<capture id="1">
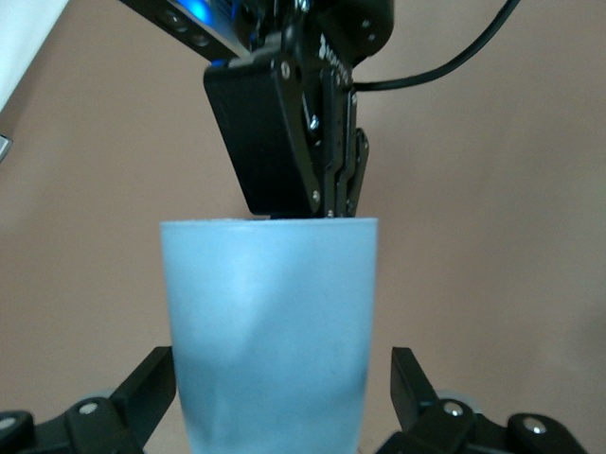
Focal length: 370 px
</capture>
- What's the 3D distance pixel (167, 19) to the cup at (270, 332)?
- 14.4 centimetres
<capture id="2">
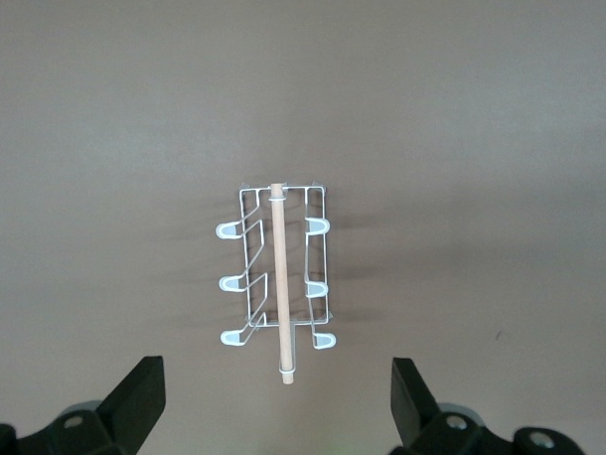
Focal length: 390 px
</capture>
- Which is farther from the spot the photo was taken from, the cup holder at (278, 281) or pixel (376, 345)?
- pixel (376, 345)
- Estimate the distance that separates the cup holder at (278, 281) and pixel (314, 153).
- 24.3 centimetres
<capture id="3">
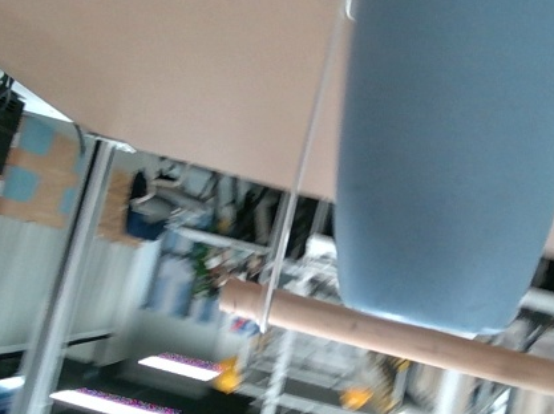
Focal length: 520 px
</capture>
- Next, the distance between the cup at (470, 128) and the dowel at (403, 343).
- 8.3 centimetres
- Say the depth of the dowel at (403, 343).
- 18.8 centimetres
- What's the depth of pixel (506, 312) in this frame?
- 19.1 centimetres
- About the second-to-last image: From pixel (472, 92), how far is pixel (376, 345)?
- 43.9 centimetres
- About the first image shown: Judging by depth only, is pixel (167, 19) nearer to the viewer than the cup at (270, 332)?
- nope
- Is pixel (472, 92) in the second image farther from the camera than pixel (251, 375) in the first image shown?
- yep
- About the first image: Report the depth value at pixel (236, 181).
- 52.9 centimetres
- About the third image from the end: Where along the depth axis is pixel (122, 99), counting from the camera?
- 53.4 centimetres
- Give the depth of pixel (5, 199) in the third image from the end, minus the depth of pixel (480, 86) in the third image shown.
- 33.9 centimetres
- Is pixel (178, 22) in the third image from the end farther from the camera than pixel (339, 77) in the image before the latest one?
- nope
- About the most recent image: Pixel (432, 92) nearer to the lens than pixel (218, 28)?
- yep
